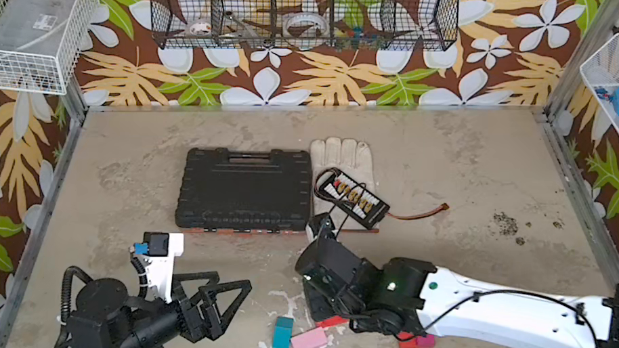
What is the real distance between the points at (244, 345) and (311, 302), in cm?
22.8
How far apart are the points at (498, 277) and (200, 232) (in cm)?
58.4
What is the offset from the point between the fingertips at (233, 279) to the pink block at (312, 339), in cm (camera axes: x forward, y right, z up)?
14.9, 12.1, -14.1
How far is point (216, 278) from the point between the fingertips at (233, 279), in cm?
4.8
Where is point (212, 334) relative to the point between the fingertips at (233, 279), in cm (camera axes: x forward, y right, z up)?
-9.6, -1.4, -4.6
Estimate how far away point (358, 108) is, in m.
1.267
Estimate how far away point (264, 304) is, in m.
0.916
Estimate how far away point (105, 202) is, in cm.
106.6
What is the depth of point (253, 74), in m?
1.195
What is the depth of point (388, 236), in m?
1.016
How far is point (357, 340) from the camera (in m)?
0.876
